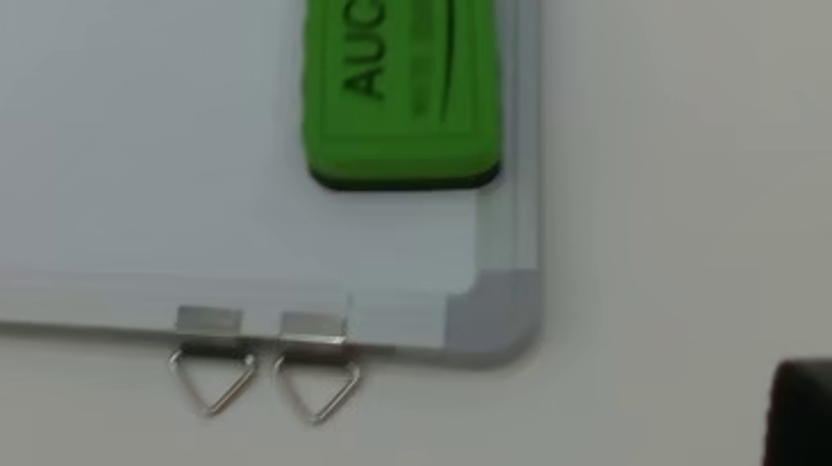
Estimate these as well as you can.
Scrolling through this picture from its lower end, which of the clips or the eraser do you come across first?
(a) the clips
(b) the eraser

a

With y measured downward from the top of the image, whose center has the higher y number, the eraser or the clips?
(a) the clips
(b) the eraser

a

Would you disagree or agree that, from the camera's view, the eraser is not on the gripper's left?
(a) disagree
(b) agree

b

